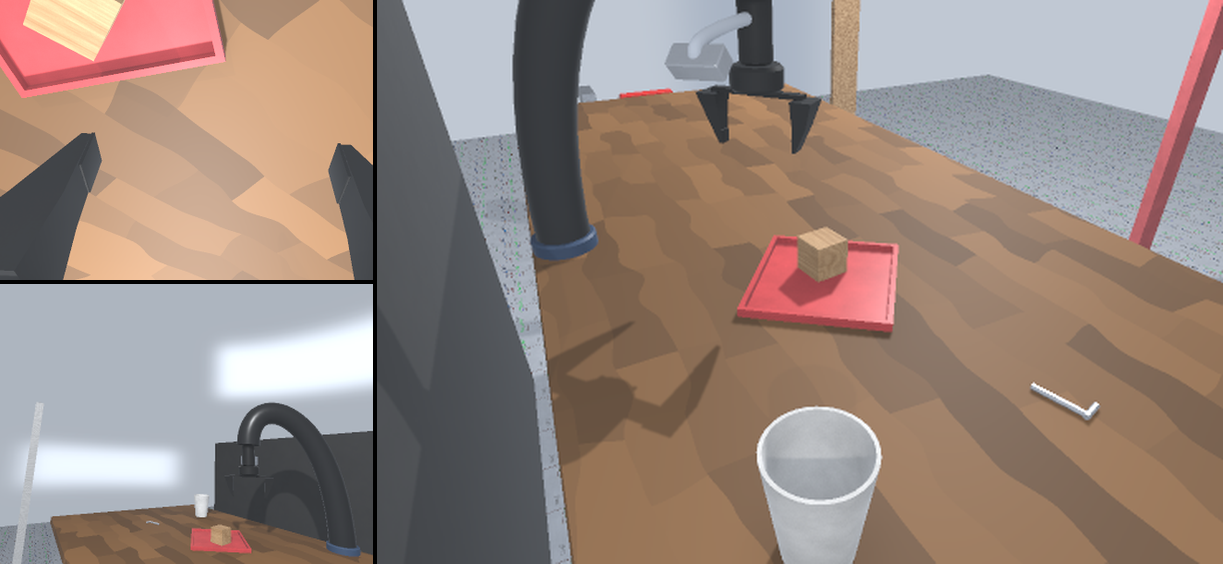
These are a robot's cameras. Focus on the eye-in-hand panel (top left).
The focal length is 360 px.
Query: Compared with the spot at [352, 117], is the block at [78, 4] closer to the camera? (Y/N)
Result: Y.
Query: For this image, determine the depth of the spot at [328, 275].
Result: 51.6cm from the camera.
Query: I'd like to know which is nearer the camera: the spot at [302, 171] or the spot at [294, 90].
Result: The spot at [294, 90], it seems.
